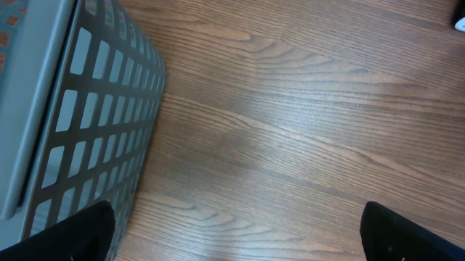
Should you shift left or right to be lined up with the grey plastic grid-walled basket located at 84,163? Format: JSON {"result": "left"}
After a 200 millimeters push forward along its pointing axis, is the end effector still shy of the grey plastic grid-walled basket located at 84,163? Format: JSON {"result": false}
